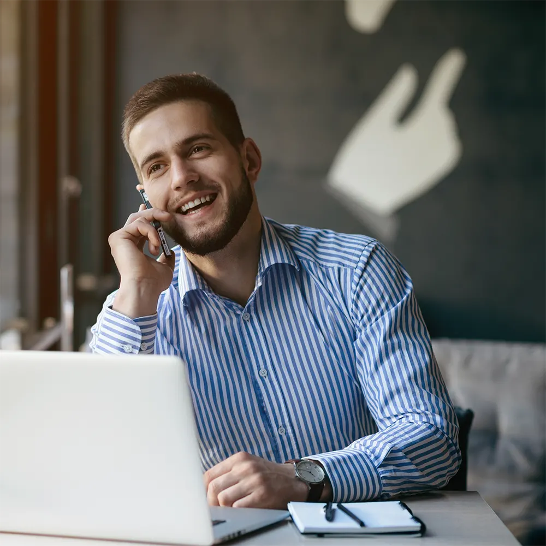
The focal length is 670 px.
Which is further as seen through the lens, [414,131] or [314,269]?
[414,131]

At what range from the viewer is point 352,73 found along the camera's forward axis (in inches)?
143

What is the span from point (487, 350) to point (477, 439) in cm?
47

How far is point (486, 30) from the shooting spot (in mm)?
3529

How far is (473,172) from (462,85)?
462 millimetres

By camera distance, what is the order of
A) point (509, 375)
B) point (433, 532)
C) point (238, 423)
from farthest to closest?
1. point (509, 375)
2. point (238, 423)
3. point (433, 532)

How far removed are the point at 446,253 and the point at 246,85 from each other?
4.69ft

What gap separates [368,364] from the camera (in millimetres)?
1460

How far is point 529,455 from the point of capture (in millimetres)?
2863

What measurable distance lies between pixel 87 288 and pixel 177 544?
274 centimetres

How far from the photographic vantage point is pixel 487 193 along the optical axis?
3598 mm

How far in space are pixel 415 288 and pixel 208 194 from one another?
7.49 ft

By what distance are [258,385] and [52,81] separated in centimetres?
195

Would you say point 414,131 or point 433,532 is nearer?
point 433,532

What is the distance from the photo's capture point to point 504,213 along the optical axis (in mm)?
3600

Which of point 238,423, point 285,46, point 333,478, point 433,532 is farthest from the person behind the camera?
point 285,46

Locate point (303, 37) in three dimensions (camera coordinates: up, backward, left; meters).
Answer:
(1.27, -3.64, -0.16)

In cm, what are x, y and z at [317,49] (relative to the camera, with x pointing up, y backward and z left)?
(121, -364, -24)

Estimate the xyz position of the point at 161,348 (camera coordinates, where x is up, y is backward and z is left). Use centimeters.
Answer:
(-18, -158, 26)

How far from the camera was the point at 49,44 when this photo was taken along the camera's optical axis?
2.85 metres

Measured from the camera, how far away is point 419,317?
59.3 inches

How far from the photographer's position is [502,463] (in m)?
2.81

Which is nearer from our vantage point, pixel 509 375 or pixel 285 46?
pixel 509 375
